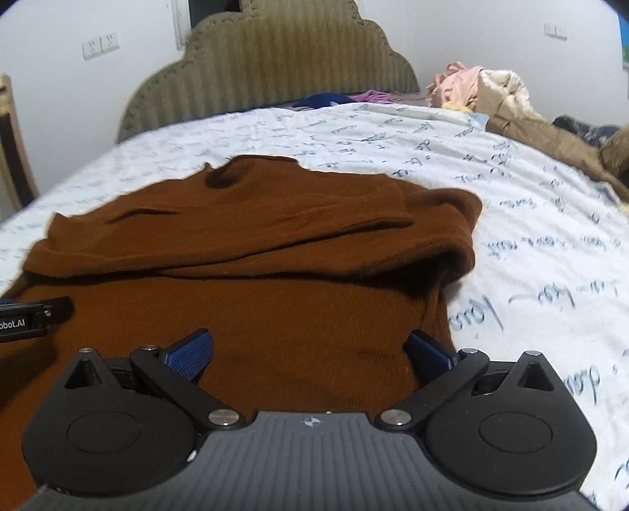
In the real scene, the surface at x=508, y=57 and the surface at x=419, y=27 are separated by 766 mm, point to point.
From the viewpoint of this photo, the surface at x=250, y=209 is 264 mm away.
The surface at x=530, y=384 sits 69 mm from the camera.
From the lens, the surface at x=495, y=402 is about 55 mm away.
